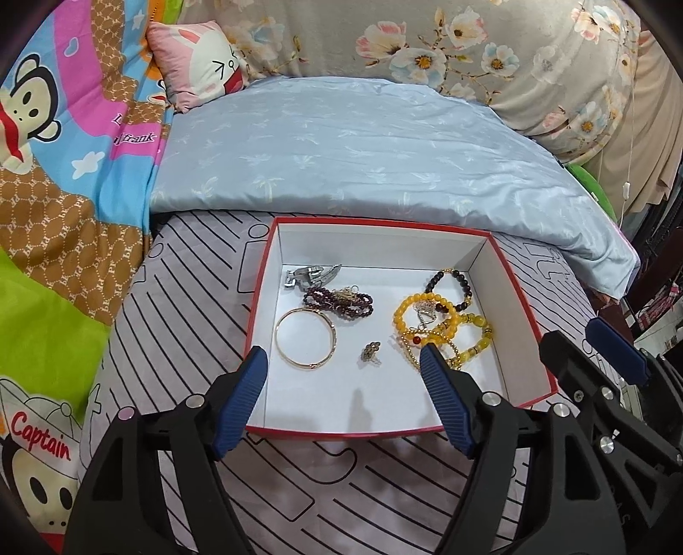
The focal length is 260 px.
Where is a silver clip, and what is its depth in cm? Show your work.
Location: (309, 276)
Opposite edges: (283, 283), (339, 270)
Span in the image = √((339 − 283)² + (283 − 270)²) = 57 px
Real span ≈ 5.8 cm
Depth = focal length × real span / span in the image = 260 × 5.8 / 57 = 26.5 cm
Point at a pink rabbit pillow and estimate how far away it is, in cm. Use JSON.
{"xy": [219, 76], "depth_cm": 58.0}
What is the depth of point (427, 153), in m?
0.442
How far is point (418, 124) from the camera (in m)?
0.567
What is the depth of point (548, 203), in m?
0.418
